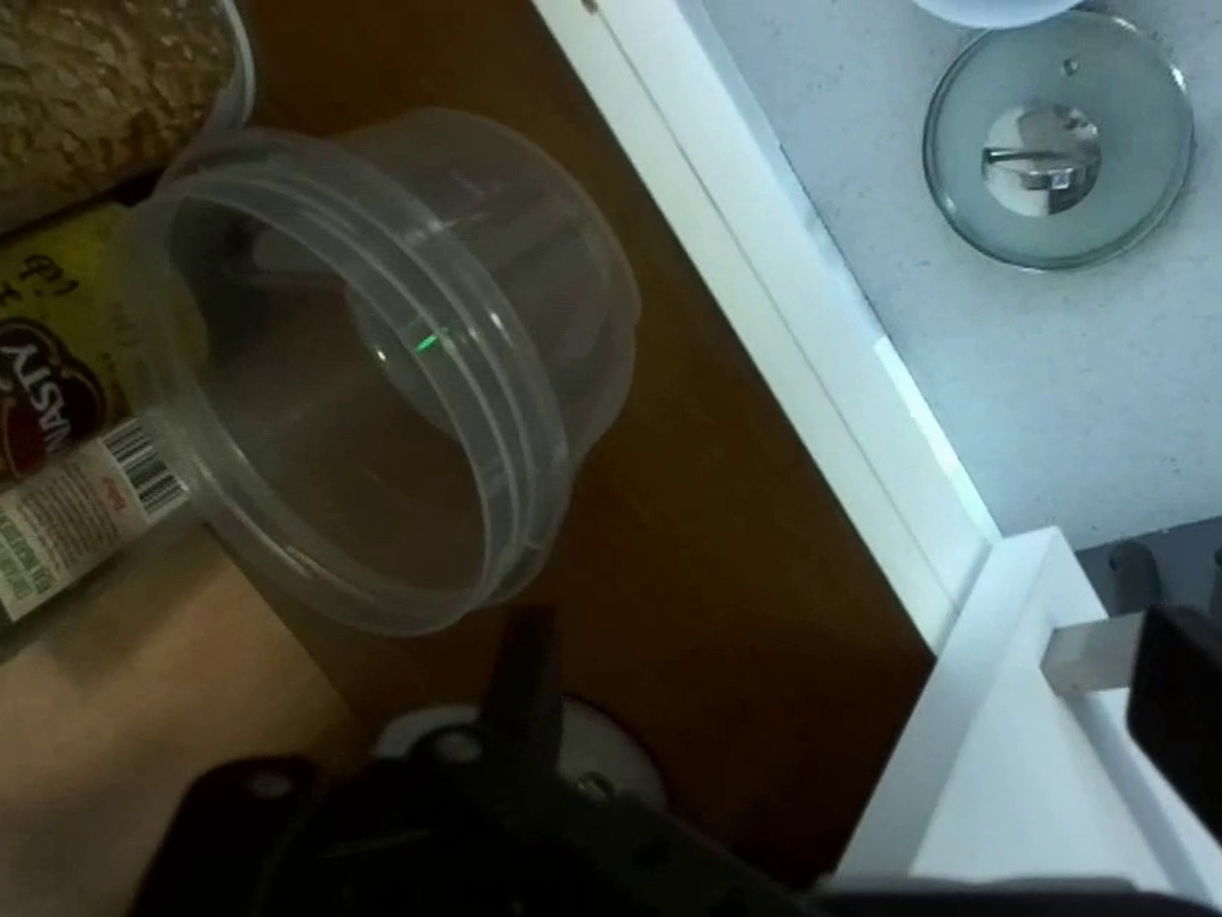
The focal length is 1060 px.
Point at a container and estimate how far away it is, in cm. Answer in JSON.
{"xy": [378, 299], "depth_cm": 19.2}
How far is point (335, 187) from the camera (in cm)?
19.9
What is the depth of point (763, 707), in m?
0.321
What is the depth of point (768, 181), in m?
0.273
